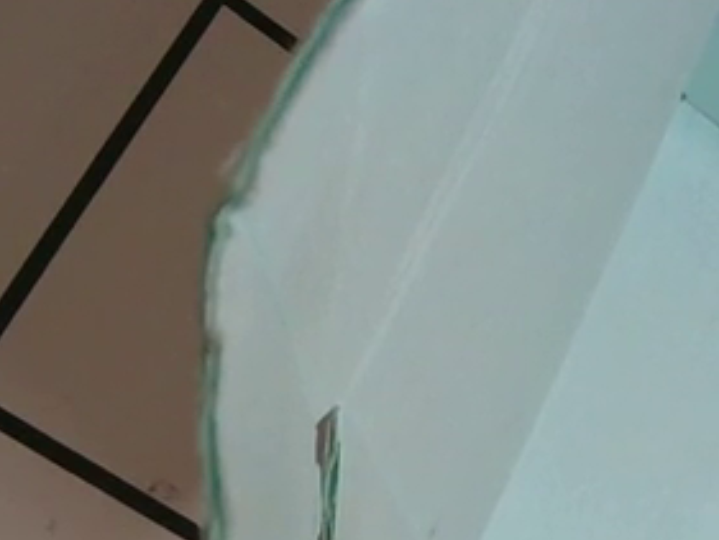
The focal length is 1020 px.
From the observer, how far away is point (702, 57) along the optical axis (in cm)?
24.1

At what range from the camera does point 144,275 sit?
0.20 metres

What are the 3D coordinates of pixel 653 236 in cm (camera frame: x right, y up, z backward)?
(7.0, 0.7, -24.6)

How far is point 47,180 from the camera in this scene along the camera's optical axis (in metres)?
0.20

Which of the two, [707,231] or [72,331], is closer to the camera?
[72,331]

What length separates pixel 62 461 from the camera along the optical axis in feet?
0.62

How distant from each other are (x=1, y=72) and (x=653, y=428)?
0.532ft

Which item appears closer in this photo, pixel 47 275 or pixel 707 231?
pixel 47 275

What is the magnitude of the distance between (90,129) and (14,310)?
4.0cm

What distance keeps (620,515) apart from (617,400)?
2.6 centimetres

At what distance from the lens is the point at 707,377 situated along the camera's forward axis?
0.803 feet

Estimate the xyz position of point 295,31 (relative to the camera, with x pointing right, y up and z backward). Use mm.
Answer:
(-14, 51, -225)

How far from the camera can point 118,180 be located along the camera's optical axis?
0.670ft

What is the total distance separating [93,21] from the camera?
209mm

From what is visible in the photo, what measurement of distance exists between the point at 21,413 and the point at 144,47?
79 millimetres

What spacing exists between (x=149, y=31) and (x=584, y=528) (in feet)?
0.47

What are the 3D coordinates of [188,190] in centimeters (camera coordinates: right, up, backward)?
(-3.5, 1.6, -20.9)

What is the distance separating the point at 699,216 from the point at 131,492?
0.15 metres

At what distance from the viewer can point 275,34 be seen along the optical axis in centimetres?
22.3

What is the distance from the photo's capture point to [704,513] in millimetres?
237
